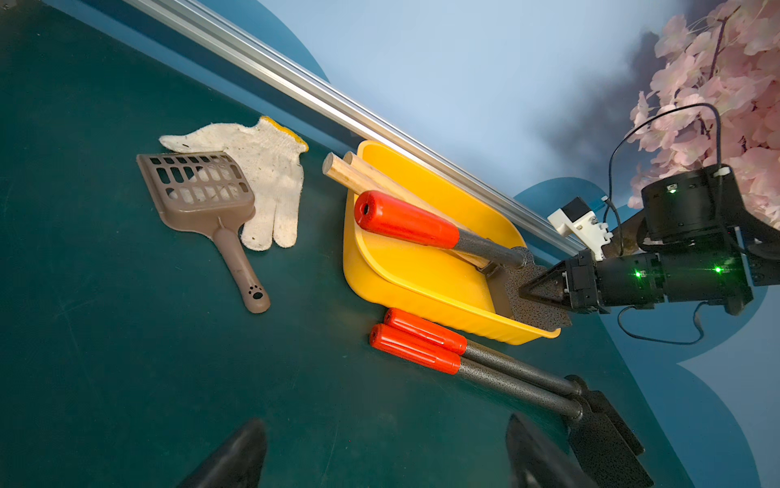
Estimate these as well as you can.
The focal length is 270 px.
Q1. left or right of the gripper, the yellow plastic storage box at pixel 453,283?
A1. right

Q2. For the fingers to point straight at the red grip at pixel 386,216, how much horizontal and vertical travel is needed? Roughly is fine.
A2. right: 0cm, up: 1cm

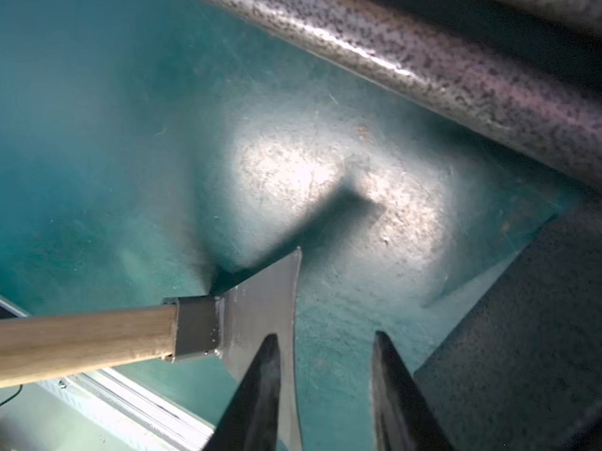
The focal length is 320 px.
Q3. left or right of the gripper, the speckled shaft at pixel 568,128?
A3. right

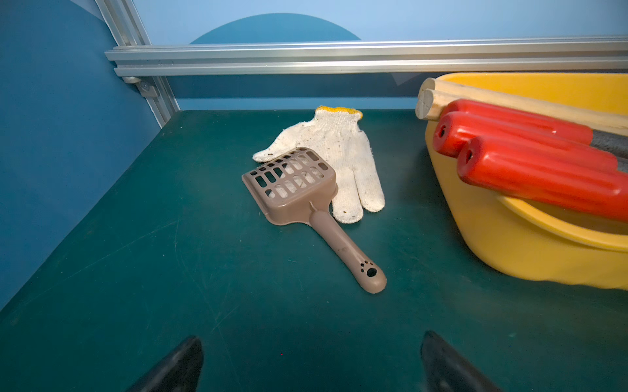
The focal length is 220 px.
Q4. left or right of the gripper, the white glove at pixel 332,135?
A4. right

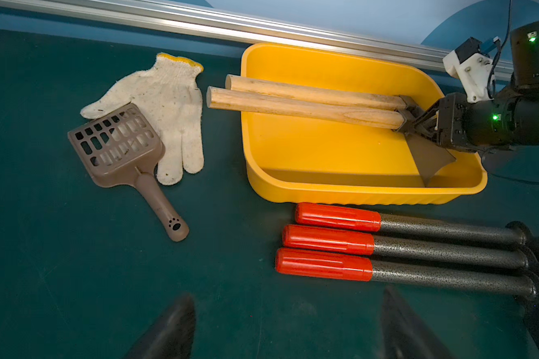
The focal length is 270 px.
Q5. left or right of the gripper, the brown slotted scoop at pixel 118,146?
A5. left

